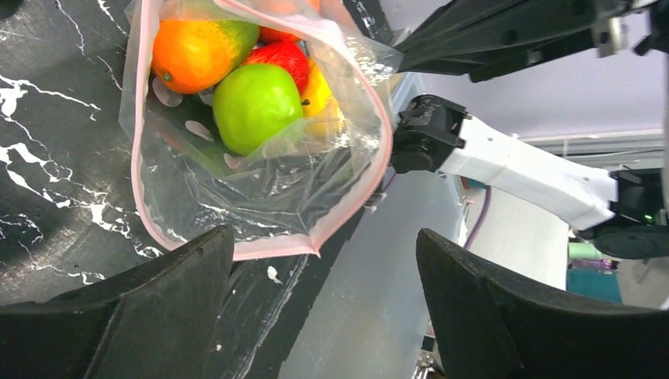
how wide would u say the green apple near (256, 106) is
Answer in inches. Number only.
2.8

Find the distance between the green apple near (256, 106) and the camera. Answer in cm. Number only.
26.3

